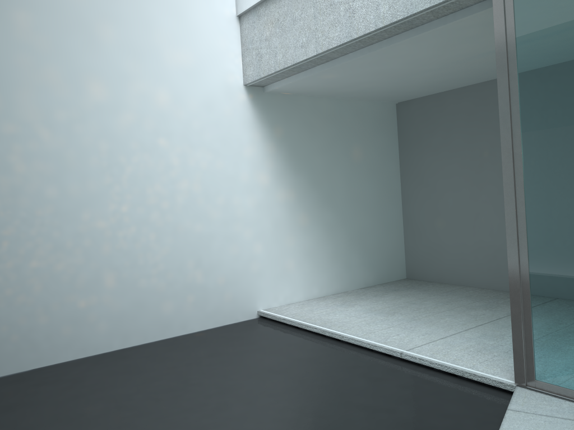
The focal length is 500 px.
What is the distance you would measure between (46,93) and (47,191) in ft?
2.30

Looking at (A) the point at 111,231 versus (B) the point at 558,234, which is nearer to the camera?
(B) the point at 558,234

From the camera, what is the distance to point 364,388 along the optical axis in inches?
108

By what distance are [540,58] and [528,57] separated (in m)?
0.06

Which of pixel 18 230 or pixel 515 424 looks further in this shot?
pixel 18 230

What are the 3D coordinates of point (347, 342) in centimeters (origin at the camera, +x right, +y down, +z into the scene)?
(43, 104, 358)

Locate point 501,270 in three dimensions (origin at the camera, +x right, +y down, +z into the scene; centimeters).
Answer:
(203, 69, 471)

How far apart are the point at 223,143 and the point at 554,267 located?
2818mm

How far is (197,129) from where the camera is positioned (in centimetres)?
421

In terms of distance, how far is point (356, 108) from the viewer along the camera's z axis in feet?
17.4

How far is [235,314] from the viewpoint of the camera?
436 centimetres

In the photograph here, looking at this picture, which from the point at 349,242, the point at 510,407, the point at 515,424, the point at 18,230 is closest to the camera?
the point at 515,424

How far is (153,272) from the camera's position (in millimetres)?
3946

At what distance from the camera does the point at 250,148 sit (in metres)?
4.50

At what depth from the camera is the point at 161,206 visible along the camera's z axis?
4.00 meters

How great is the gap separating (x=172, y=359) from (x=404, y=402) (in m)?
1.68

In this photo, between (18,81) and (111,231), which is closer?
(18,81)

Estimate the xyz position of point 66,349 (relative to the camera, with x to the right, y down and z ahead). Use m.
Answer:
(-1.58, 1.09, 3.56)

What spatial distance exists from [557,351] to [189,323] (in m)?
2.74

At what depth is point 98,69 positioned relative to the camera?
374 centimetres

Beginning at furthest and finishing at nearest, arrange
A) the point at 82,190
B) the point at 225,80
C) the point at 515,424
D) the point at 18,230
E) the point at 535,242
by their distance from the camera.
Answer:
the point at 225,80 → the point at 82,190 → the point at 18,230 → the point at 535,242 → the point at 515,424

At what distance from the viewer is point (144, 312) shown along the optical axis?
3.89m

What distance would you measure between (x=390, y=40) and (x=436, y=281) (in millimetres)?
2942
